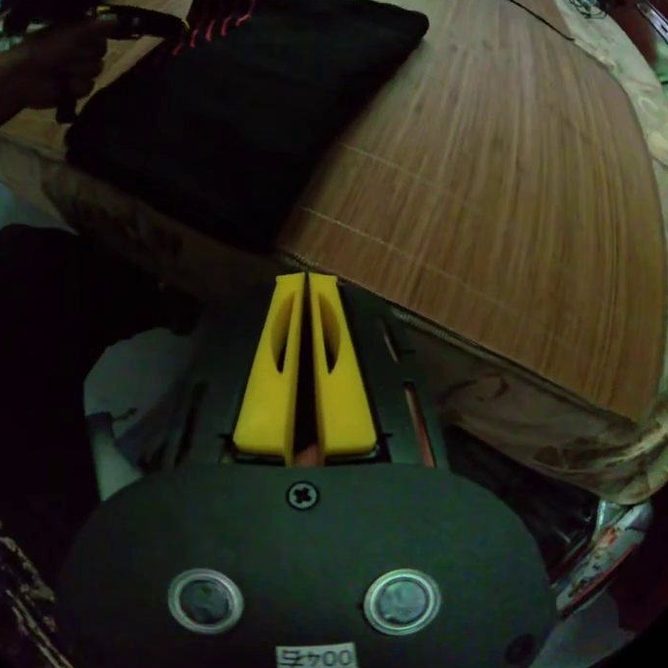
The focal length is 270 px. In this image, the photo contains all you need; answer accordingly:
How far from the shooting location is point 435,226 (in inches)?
6.73

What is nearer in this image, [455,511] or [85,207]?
[455,511]

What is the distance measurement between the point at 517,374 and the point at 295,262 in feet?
0.595

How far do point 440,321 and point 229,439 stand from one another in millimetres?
148

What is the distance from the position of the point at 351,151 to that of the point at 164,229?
5.99 inches

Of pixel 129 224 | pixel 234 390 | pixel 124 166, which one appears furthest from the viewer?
pixel 129 224

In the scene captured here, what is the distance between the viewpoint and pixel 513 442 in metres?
0.261

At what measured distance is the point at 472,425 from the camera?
0.865 ft

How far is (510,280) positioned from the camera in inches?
6.97

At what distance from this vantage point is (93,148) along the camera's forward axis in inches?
5.04

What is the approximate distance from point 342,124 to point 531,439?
1.161ft

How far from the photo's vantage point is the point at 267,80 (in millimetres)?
138

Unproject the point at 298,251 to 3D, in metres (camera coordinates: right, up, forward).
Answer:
(-0.022, 0.051, 0.162)

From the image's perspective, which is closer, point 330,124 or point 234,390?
point 234,390

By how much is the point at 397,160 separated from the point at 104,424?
0.532 metres

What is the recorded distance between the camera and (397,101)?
0.168 m

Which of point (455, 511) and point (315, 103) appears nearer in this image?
point (455, 511)

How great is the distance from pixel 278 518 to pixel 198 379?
0.145 feet

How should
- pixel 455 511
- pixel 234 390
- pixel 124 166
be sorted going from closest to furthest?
pixel 455 511, pixel 234 390, pixel 124 166

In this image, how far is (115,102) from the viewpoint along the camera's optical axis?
123mm

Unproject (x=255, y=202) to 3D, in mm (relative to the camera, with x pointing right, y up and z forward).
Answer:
(-47, 79, 146)

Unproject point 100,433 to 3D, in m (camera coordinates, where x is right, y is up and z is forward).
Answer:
(-0.355, -0.172, 0.313)

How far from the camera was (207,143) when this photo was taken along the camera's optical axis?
136 millimetres
